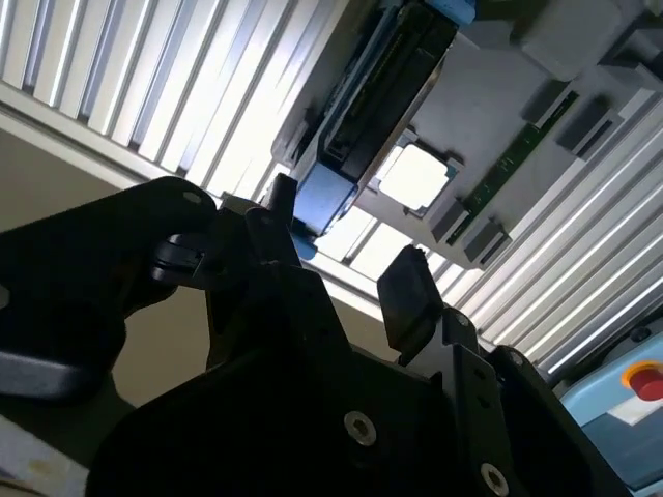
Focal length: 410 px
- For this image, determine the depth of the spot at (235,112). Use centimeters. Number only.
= 31.7
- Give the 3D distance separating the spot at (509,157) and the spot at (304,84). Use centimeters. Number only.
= 16.2
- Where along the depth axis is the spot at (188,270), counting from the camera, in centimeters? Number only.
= 10.0
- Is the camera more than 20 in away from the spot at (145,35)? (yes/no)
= no
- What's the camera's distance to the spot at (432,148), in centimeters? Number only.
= 31.3
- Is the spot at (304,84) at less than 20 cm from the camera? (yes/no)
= no
